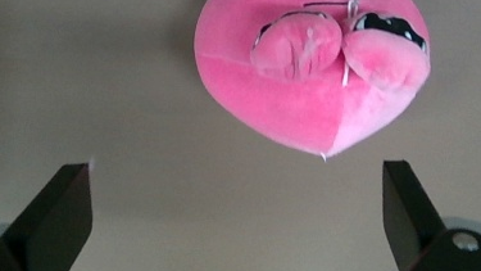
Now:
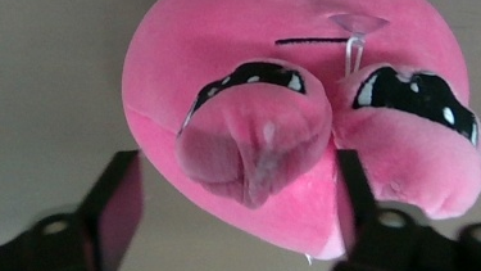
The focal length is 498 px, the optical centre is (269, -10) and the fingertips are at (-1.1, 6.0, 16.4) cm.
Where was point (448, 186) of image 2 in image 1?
[407, 68]
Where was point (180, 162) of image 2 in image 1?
[257, 59]
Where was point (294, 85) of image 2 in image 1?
[320, 16]
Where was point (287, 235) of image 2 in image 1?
[312, 129]
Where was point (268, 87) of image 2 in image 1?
[307, 15]
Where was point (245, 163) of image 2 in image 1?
[296, 51]
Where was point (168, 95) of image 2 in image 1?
[235, 40]
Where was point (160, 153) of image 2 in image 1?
[227, 81]
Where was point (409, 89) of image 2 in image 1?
[385, 22]
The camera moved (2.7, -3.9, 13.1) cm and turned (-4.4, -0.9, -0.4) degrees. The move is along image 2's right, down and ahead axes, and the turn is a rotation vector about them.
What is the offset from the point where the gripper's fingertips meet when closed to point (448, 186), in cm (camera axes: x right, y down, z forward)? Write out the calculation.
Same point in image 1: (407, 68)
Lens distortion: small
Corrected for the turn = (407, 68) rotated by (4.4, 0.9, 0.4) degrees = (414, 30)
Disparity in y = 30 - 186 = -156 px
Pixels from centre = 30 - (-10) = 40 px
Depth = (focal length * move down - pixels from centre * move ahead) / disparity = (498 * (-3.9) - 40 * 13.1) / (-156) = (-1942.2 - 524) / (-156) = -2466.2 / (-156) = 15.8 cm
Right of the camera = (x - centre x) * depth / focal length = (448 - 269) * 15.8 / 498 = 5.7 cm
Down from the camera = (y - centre y) * depth / focal length = (186 - (-10)) * 15.8 / 498 = 6.2 cm
From the fingertips = (right, down, depth) - fingertips = (5.7, 6.2, 15.8) - (-1.1, 6.0, 16.4) = (6.8, 0.2, -0.6) cm
If I closed now, would that point be between the fingertips? no
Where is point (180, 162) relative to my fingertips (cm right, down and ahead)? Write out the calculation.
Same point in image 1: (257, 59)
Lens distortion: small
Corrected for the turn = (257, 59) rotated by (4.4, 0.9, 0.4) degrees = (265, 20)
Disparity in y = 20 - 162 = -142 px
Pixels from centre = 20 - (-10) = 30 px
Depth = (focal length * move down - pixels from centre * move ahead) / disparity = (498 * (-3.9) - 30 * 13.1) / (-142) = (-1942.2 - 393) / (-142) = -2335.2 / (-142) = 16.4 cm
Right of the camera = (x - centre x) * depth / focal length = (180 - 269) * 16.4 / 498 = -2.9 cm
Down from the camera = (y - centre y) * depth / focal length = (162 - (-10)) * 16.4 / 498 = 5.7 cm
From the fingertips = (right, down, depth) - fingertips = (-2.9, 5.7, 16.4) - (-1.1, 6.0, 16.4) = (-1.8, -0.3, 0.0) cm
If I closed now, would that point be between the fingertips? yes
